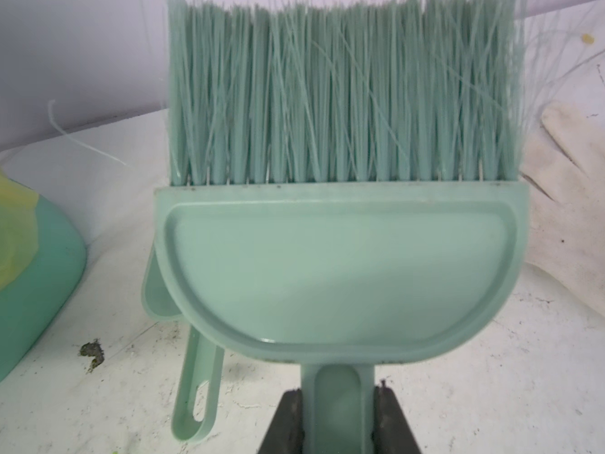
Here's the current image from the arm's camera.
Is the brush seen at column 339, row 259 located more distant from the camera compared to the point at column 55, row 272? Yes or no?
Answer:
no
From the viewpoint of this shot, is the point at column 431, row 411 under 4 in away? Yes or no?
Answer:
no
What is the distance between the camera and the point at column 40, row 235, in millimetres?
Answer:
310
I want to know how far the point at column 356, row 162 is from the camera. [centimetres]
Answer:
9.6
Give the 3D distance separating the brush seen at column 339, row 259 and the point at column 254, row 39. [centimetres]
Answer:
6.9
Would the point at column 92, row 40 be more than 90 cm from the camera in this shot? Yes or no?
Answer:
no
